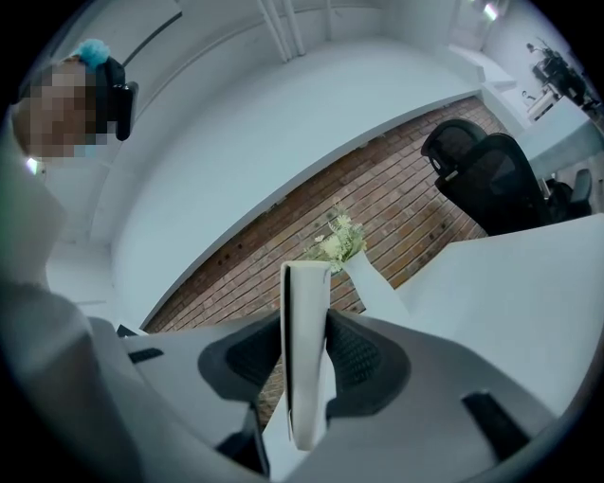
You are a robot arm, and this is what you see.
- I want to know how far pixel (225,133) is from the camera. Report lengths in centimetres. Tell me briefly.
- The camera sees pixel (225,133) at a depth of 83.2 cm.
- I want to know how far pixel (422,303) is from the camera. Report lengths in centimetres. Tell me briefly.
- The camera sees pixel (422,303) at a depth of 32.1 cm.
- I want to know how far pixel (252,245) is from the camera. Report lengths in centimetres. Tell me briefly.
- The camera sees pixel (252,245) at a depth of 84.1 cm.
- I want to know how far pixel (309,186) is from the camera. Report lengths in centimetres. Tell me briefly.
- The camera sees pixel (309,186) at a depth of 79.7 cm.
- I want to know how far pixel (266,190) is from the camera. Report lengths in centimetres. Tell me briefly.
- The camera sees pixel (266,190) at a depth of 70.1 cm.
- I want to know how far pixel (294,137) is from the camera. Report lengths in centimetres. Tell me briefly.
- The camera sees pixel (294,137) at a depth of 70.6 cm.
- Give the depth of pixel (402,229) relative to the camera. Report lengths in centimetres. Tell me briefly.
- In camera coordinates, pixel (402,229) has a depth of 65.3 cm.
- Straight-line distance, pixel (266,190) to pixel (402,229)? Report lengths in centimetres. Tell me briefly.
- A straight line from pixel (266,190) to pixel (402,229) would be 73.0 cm long.
